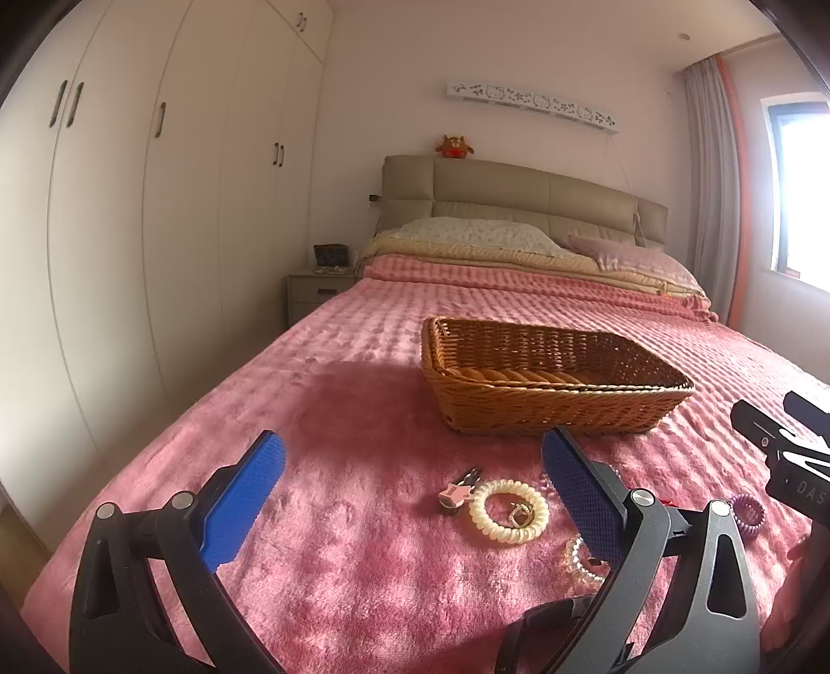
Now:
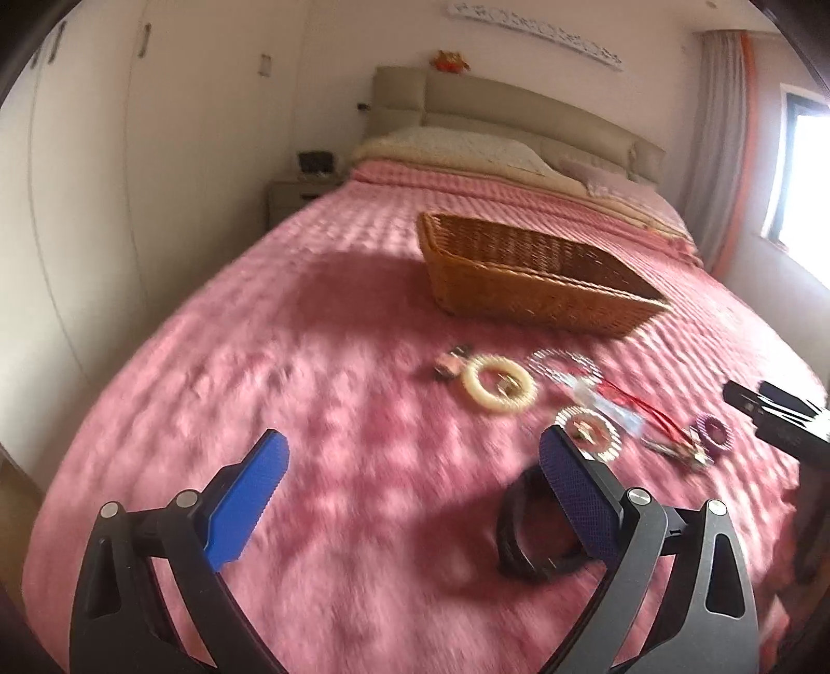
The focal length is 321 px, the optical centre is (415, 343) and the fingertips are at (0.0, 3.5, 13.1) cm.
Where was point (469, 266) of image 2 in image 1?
[474, 388]
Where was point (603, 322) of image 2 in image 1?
[623, 420]
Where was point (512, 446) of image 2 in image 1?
[520, 579]
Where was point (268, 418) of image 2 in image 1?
[262, 550]
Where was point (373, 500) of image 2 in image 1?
[365, 641]
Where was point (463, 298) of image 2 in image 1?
[470, 418]
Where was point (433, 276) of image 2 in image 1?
[438, 394]
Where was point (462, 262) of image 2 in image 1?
[467, 383]
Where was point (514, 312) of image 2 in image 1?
[526, 424]
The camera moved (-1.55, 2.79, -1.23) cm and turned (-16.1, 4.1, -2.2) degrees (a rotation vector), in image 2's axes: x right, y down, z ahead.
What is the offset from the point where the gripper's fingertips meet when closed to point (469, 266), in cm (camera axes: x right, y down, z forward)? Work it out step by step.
Same point in image 1: (474, 388)
Lens distortion: too large to triangulate
Depth ≈ 23.8 cm
Right of the camera = (x − centre x) × depth / focal length = (469 − 415) × 23.8 / 321 = 4.0 cm
Down from the camera = (y − centre y) × depth / focal length = (266 − 343) × 23.8 / 321 = -5.7 cm
Offset = (right, down, depth) − fingertips = (4.0, -5.7, 23.8) − (0.0, 3.5, 13.1) = (4.0, -9.2, 10.7) cm
Between the fingers? no
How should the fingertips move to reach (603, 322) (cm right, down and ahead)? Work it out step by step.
Same point in image 1: (623, 420)
Lens distortion: too large to triangulate
Depth ≈ 28.7 cm
Right of the camera ≈ 19.3 cm
Down from the camera ≈ -2.1 cm
Offset = (right, down, depth) − fingertips = (19.3, -2.1, 28.7) − (0.0, 3.5, 13.1) = (19.3, -5.6, 15.6) cm
Between the fingers? no
